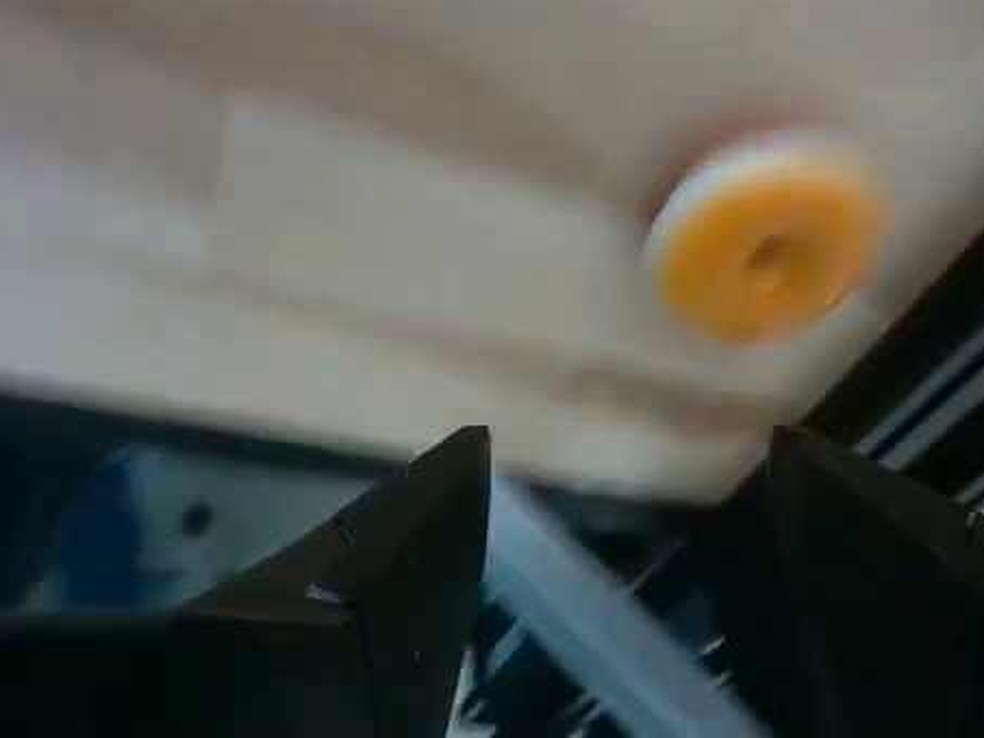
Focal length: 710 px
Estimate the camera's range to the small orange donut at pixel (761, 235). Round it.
about 16cm
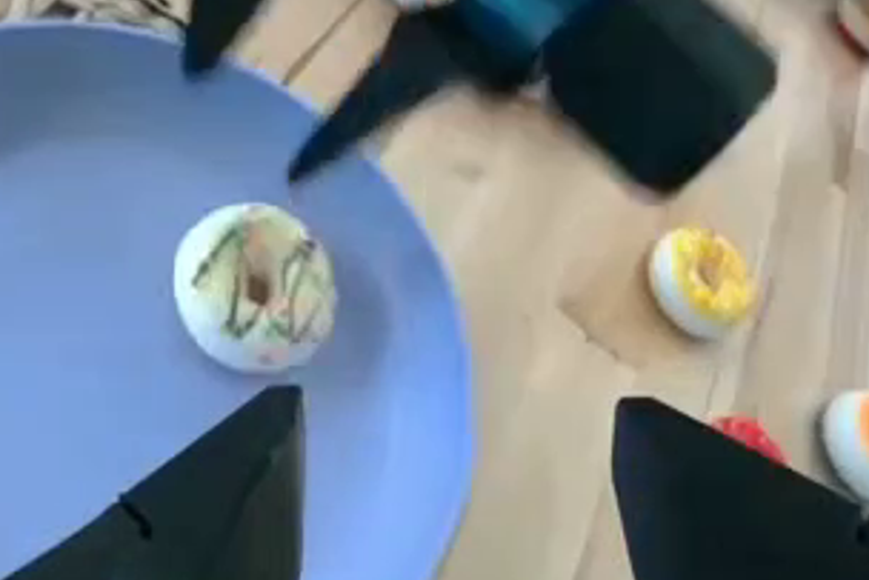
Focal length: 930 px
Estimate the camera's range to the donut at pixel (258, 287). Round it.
about 27cm
